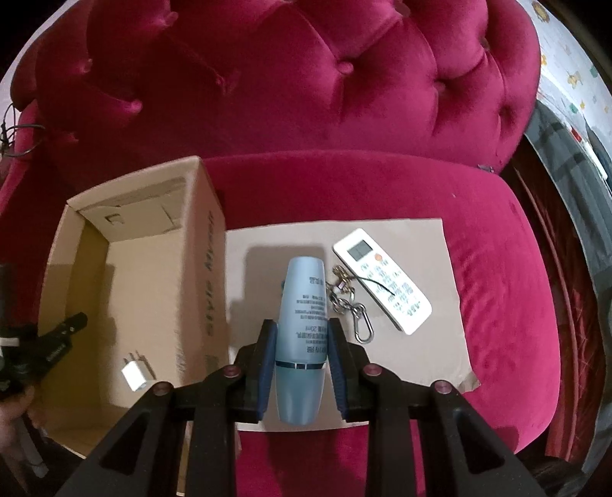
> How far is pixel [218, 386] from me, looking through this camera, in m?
approx. 0.067 m
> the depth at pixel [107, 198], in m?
approx. 0.209 m
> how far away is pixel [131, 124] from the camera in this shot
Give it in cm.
approx. 30.2 cm
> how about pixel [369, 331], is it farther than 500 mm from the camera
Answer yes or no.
no
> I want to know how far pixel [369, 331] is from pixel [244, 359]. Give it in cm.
approx. 19.5 cm
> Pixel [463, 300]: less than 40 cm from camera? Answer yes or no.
yes
